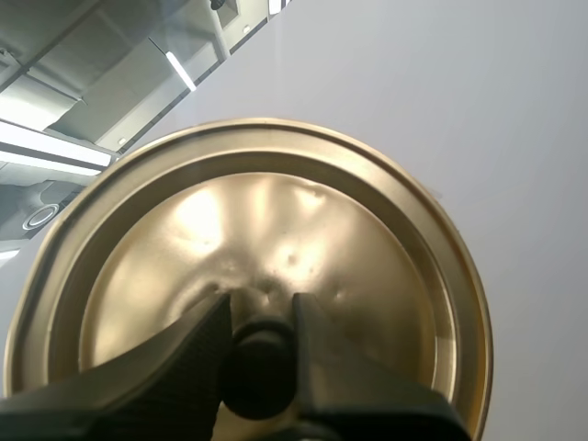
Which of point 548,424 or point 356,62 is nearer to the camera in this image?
point 548,424

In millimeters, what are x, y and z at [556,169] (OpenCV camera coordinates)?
(261, -51, 360)

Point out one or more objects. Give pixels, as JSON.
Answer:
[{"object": "golden lid", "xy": [247, 266]}]

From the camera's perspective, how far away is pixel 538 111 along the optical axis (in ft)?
1.20

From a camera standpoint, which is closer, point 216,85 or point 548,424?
point 548,424

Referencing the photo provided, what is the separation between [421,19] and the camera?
0.40m

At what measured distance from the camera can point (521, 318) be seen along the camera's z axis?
0.33m

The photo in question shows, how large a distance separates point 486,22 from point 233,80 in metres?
0.29

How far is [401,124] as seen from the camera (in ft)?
1.24

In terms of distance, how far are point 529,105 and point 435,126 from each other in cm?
10.1

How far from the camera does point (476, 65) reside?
0.38 meters

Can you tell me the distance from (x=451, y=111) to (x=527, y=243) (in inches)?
6.08

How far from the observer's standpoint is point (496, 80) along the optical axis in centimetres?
37.6

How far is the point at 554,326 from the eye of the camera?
329mm

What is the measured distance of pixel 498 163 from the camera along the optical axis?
0.36 m

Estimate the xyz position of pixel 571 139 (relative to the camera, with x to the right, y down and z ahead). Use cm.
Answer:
(27.6, -8.2, 36.1)

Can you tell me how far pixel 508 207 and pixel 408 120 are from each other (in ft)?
0.44
